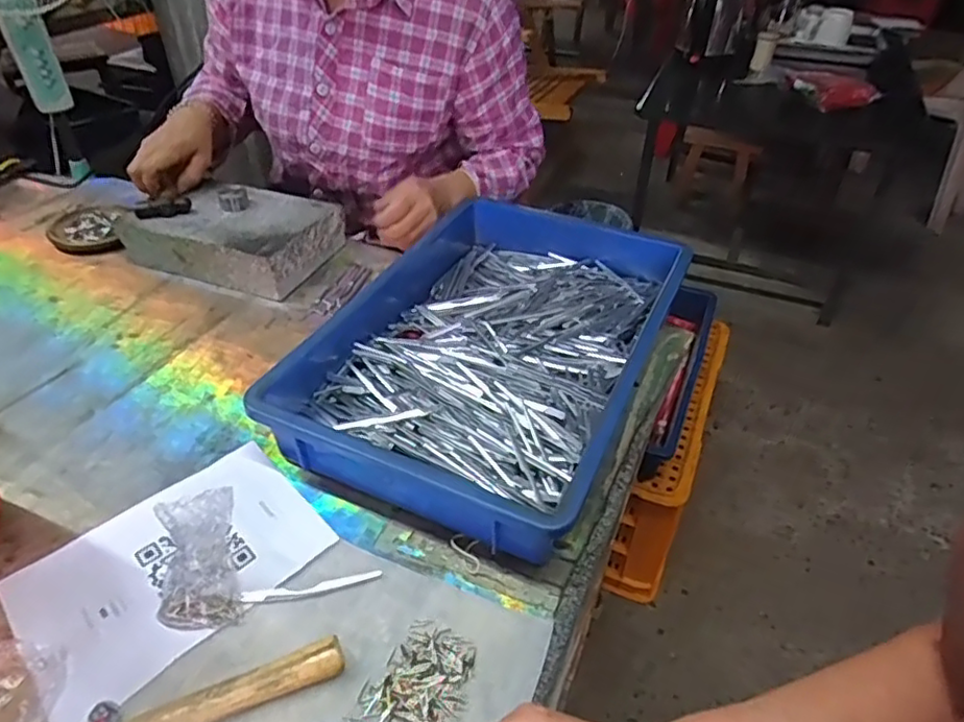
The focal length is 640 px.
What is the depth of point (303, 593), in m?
0.485
